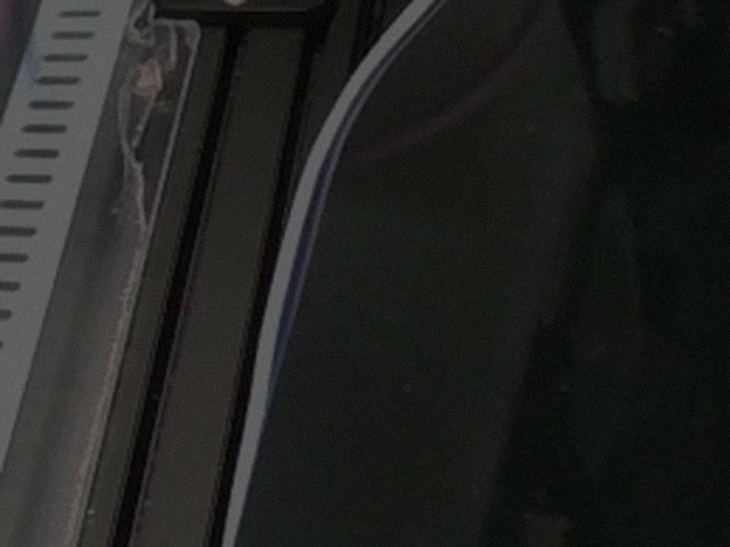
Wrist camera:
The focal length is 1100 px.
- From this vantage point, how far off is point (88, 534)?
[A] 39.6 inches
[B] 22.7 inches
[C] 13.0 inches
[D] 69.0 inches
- C
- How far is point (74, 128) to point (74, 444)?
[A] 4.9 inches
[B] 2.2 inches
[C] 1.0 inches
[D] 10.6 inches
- A
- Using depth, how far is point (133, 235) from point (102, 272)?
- 0.7 inches
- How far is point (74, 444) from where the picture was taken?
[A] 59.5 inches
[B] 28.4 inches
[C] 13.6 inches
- C
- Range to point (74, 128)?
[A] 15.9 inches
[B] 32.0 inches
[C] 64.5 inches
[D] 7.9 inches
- A
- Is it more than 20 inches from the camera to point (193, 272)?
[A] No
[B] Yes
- A
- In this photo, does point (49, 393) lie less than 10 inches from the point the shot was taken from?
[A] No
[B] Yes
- A
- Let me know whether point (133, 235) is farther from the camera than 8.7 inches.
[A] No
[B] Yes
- B
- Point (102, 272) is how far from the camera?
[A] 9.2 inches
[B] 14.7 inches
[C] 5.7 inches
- B
